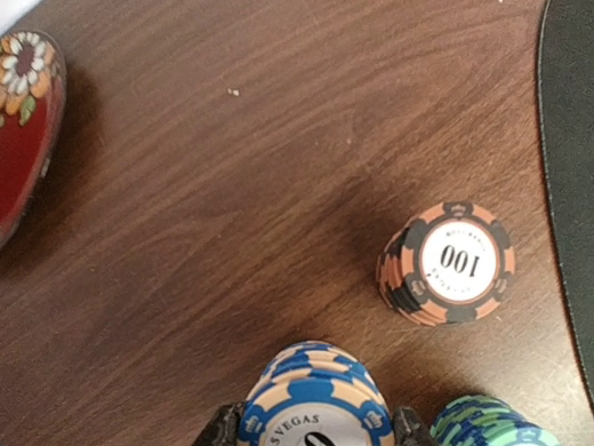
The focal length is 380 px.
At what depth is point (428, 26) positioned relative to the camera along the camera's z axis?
7.14 inches

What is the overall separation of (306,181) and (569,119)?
143 mm

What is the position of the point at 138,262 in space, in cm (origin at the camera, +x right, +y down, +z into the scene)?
(-7.4, 1.8, 16.9)

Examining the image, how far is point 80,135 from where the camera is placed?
7.35 inches

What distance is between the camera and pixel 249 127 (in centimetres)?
17.7

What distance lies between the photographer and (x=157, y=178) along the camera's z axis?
0.18 metres

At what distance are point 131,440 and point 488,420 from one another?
15.5 centimetres

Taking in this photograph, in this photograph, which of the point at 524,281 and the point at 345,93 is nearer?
the point at 524,281

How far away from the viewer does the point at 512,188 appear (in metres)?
0.16

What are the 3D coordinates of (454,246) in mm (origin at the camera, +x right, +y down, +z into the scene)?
(51, 8, 118)

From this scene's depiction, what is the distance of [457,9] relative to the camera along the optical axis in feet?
0.60

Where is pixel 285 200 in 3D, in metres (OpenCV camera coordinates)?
(-0.005, -0.010, 0.168)

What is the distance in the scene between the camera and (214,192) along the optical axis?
0.17 meters

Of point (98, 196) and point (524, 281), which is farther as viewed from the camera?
point (98, 196)

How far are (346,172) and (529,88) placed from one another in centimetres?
11.2

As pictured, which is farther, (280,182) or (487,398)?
(280,182)

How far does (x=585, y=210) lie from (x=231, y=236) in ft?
0.56

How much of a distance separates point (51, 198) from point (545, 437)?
0.25 m

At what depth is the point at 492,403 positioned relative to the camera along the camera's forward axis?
0.12 metres

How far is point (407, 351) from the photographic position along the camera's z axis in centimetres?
15.0
